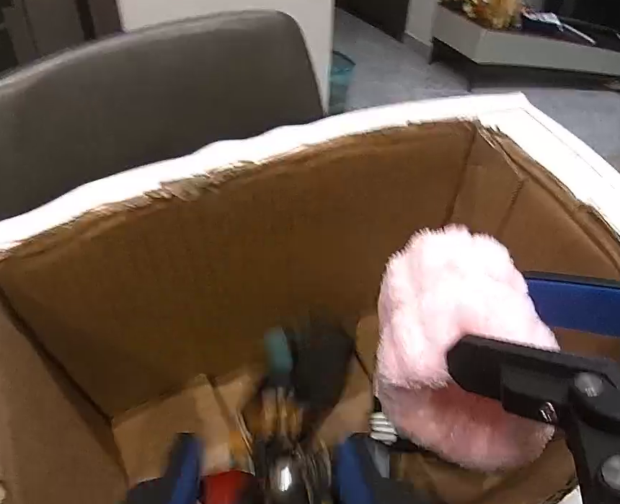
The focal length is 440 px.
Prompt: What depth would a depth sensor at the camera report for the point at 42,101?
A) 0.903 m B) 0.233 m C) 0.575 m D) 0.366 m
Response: D)

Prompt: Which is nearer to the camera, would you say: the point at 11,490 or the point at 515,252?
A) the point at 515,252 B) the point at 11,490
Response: B)

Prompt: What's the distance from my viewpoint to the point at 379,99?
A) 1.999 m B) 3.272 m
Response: A)

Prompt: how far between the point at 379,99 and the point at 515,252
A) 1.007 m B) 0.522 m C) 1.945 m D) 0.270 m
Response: C)

